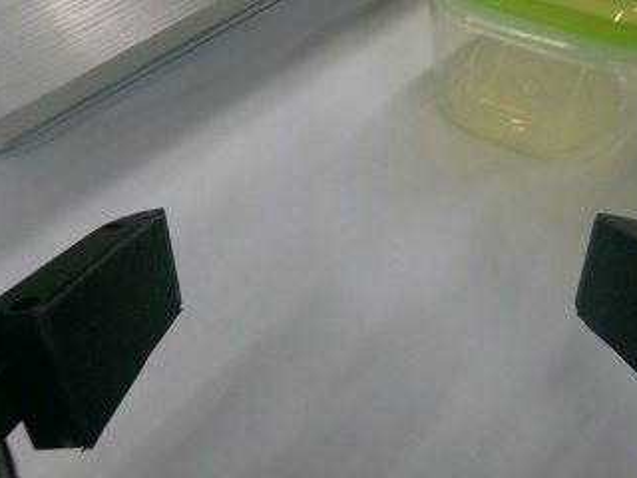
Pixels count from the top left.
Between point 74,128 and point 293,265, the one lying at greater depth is point 74,128.
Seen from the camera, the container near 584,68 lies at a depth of 6.8 inches.
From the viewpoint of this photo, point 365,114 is 6.8 inches away.
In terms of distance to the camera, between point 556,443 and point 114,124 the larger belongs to point 114,124.
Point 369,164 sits 6.3 inches from the camera.
